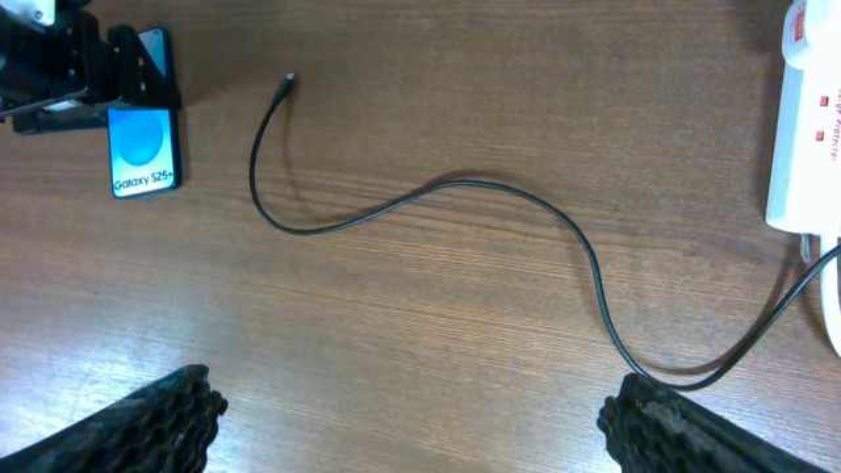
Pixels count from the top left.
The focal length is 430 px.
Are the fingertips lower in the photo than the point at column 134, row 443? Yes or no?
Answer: No.
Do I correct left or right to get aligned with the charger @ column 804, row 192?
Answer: From what I can see, right.
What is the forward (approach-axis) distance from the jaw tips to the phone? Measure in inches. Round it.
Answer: Approx. 13 inches.
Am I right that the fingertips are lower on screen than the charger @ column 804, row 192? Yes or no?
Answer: Yes.
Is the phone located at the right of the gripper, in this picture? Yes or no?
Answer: No
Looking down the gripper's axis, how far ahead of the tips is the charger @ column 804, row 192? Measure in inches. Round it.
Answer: That'd be 7 inches.
